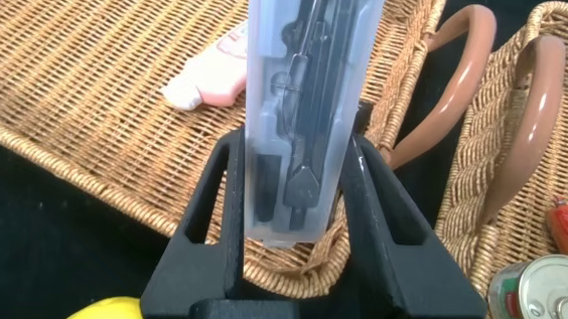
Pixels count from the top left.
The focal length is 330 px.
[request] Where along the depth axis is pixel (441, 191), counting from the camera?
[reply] 27.2 cm.
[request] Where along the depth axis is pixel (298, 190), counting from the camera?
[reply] 12.4 cm.
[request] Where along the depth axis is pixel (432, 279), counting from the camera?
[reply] 7.1 cm.
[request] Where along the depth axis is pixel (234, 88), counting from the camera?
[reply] 25.8 cm.
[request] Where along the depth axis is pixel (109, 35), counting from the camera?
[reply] 29.3 cm.
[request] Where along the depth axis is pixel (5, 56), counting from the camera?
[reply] 27.1 cm.
